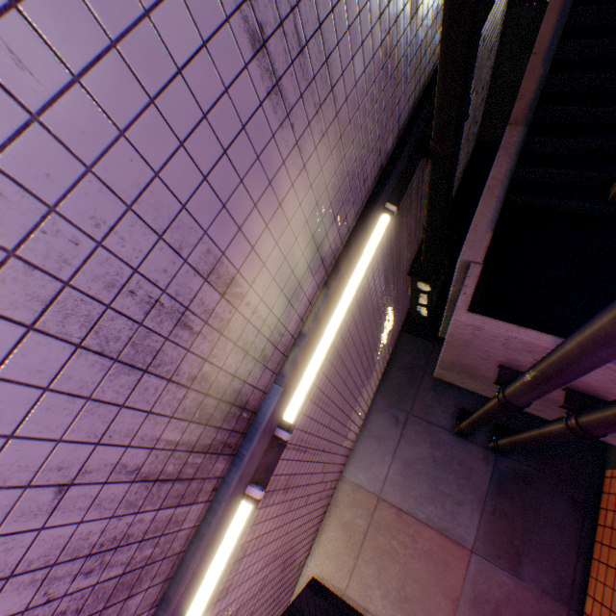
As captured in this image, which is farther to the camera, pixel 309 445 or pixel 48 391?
pixel 309 445

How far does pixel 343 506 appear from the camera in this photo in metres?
5.40

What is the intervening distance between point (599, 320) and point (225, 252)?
172 centimetres

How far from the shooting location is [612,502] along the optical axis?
4.25 m

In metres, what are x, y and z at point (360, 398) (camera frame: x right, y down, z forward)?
(0.86, 1.49, 5.03)

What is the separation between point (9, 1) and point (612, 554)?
265 inches

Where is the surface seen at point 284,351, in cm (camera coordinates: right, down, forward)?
(-16, 30, 210)

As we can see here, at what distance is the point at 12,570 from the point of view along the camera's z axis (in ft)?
3.10

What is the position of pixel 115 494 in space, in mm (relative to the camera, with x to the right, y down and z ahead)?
(-751, 725, 1199)

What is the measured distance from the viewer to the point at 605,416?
2172 millimetres

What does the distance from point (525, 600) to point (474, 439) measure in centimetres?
210

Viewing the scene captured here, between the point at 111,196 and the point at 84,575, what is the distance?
1415 mm

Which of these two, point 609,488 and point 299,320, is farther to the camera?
point 609,488

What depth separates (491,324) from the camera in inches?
104

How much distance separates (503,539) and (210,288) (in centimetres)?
597

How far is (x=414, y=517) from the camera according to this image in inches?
200

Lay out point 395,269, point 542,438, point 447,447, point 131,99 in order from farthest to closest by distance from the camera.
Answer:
point 447,447 > point 395,269 > point 542,438 > point 131,99

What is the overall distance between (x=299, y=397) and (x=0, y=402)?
71.9 inches

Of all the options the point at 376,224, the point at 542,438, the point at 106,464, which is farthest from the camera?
the point at 542,438

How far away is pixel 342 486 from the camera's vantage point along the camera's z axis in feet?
18.2

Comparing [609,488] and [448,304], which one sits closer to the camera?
[448,304]

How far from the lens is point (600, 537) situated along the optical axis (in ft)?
14.0

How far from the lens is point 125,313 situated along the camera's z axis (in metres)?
1.01
